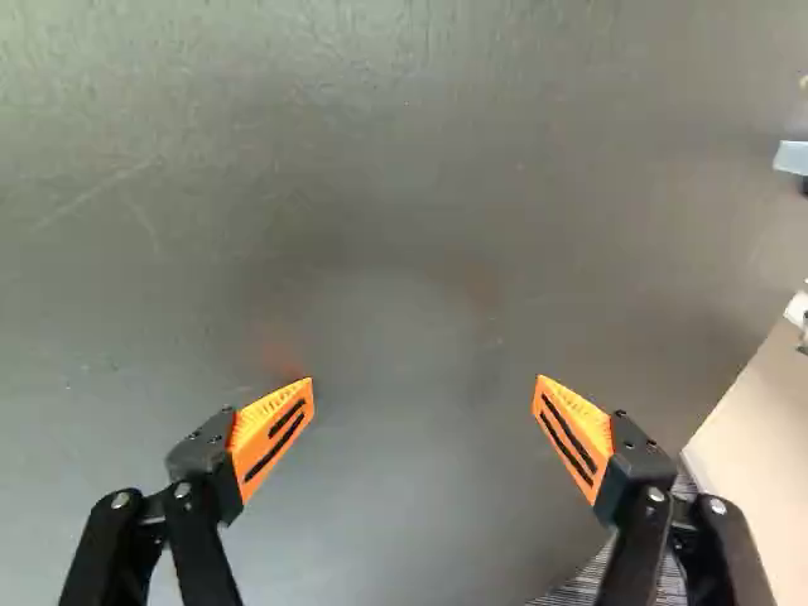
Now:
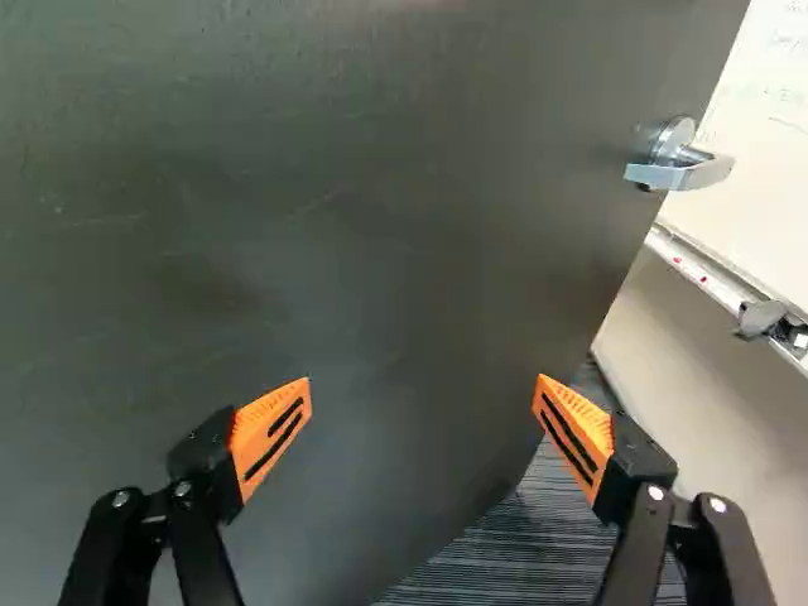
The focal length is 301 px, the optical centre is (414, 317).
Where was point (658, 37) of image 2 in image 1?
out of view
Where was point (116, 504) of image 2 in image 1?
on the gripper
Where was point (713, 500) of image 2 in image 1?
on the gripper
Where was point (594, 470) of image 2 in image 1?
on the gripper
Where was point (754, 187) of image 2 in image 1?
out of view
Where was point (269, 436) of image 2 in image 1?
on the gripper
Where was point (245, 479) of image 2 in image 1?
on the gripper
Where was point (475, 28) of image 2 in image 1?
out of view
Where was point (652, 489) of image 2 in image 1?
on the gripper
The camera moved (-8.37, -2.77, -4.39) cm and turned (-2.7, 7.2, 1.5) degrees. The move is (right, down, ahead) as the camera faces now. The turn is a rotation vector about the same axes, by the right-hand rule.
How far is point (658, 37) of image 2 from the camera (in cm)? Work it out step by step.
In image 1: out of view, so can't triangulate
Depth by eye: about 26.4 cm
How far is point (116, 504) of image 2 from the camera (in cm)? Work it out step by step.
In image 1: it moves with the camera, so can't triangulate
Depth by eye: about 9.8 cm
